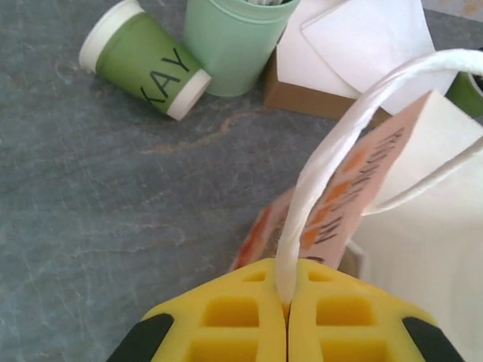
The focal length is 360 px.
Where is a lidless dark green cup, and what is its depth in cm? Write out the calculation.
Position in the image: (127, 49)
Opposite edges: (124, 90), (168, 34)
Size in pixels = √((168 - 124)² + (90 - 34)²) = 71 px
Real size ≈ 7.2 cm
Depth = focal length × real size / size in pixels = 360 × 7.2 / 71 = 36.5 cm
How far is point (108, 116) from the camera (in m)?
0.383
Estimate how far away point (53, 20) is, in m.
0.404
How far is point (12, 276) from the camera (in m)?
0.301
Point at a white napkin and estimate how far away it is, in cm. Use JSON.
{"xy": [370, 35], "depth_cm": 51.5}
